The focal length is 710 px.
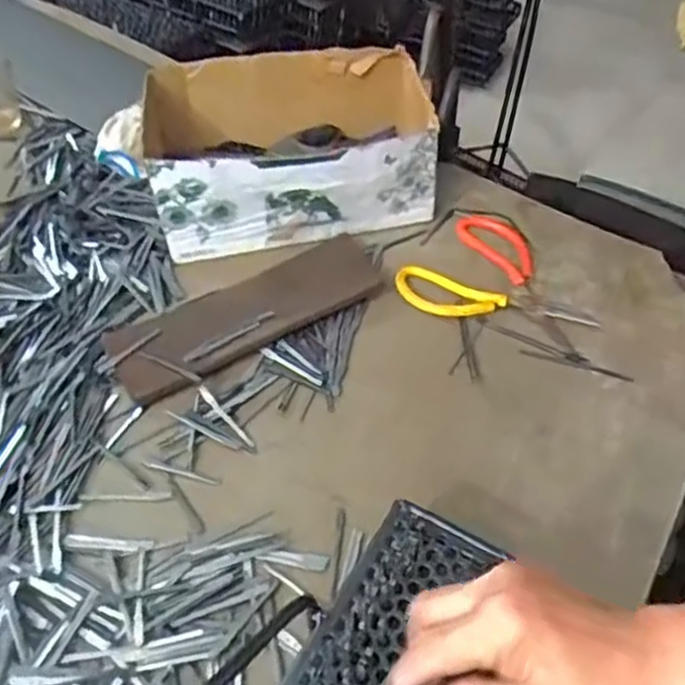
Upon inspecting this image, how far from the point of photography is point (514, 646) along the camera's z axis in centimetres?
31.2

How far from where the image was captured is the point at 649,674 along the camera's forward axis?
1.004 ft

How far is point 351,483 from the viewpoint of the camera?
1.813 ft

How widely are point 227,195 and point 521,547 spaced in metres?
0.41

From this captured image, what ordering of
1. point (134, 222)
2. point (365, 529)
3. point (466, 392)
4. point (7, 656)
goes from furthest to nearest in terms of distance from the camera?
point (134, 222) → point (466, 392) → point (365, 529) → point (7, 656)

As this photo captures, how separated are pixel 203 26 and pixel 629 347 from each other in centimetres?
90.9

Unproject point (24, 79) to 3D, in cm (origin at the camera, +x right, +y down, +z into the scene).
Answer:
(-39.8, -32.8, 88.8)

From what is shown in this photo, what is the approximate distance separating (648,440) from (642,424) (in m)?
0.02

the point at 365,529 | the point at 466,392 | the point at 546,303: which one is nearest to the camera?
the point at 365,529

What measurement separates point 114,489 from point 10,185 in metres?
0.43

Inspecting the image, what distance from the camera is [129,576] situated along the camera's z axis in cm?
49.5

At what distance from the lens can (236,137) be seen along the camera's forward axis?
2.791ft

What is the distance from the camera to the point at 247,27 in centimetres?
124.7

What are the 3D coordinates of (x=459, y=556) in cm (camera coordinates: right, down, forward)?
(7.1, 13.0, 43.1)

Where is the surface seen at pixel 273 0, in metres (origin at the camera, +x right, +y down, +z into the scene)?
(-0.124, -0.617, 1.282)

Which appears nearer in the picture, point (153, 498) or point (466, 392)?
point (153, 498)

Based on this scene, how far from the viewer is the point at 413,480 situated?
55.0cm

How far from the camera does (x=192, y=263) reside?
28.69 inches

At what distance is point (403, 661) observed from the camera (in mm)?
348

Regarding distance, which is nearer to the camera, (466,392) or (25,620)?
(25,620)

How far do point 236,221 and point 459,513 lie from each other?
355 millimetres

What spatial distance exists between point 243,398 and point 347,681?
272 millimetres

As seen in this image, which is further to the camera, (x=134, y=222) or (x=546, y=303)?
(x=134, y=222)
